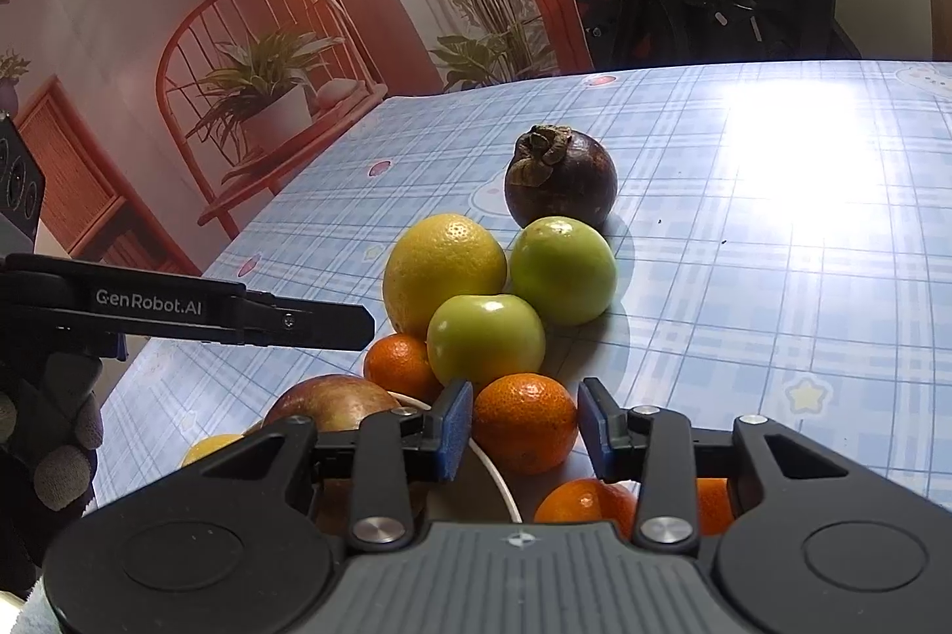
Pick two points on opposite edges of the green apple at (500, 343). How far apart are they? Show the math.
Real span: about 4.6 cm
Opposite edges: (427, 345), (544, 343)
Apparent span = sqrt((544 - 427)^2 + (345 - 343)^2) = 117 px
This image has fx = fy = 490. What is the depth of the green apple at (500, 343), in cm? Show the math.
Depth = focal length * real span / apparent span = 490 * 4.6 / 117 = 19.3 cm
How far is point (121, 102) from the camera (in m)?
0.638
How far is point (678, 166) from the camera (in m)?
0.279
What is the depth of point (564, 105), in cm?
40.3
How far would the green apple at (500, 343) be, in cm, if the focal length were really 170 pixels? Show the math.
Depth = focal length * real span / apparent span = 170 * 4.6 / 117 = 6.7 cm
